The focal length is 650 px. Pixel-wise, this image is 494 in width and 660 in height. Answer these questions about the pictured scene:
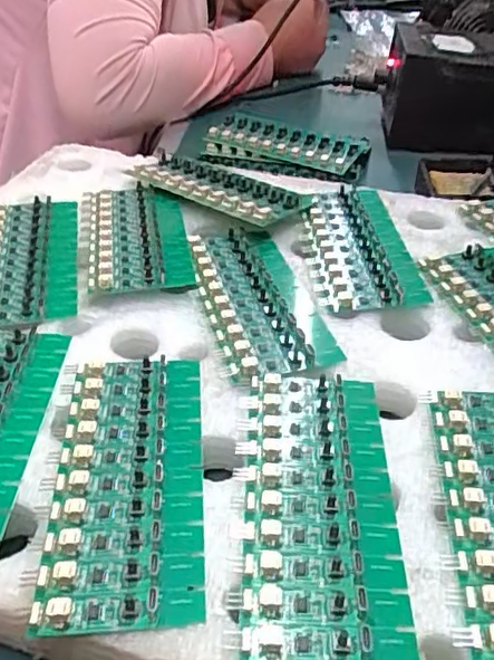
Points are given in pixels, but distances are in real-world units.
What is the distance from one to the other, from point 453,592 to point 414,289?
18.9cm

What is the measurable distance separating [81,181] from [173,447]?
28.5 cm

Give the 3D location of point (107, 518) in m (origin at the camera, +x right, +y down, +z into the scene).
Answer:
(-0.057, 0.077, 0.270)

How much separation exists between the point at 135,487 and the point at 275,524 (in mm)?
62

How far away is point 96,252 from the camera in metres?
0.402

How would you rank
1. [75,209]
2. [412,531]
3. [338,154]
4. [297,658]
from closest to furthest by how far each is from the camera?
[297,658]
[412,531]
[75,209]
[338,154]

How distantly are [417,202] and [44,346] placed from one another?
291mm

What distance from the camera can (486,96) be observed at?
2.002ft

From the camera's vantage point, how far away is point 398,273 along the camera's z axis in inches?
15.77

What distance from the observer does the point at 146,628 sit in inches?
9.37

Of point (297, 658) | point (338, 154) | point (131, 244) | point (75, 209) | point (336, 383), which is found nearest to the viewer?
point (297, 658)

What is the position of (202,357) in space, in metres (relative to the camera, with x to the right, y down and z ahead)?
(-0.024, 0.015, 0.348)

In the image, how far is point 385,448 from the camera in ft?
0.989

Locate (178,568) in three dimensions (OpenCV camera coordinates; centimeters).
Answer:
(-2.6, 9.2, 25.5)

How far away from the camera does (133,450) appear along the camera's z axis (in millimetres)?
297

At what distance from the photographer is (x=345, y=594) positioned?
0.796 feet

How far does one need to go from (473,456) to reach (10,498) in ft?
0.660

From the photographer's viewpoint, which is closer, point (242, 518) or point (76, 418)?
point (242, 518)

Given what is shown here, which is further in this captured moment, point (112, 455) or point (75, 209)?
point (75, 209)

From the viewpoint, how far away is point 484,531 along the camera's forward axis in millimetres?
260

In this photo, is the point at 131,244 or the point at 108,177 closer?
the point at 131,244

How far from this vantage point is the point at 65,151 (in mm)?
550

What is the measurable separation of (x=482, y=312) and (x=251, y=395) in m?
0.145
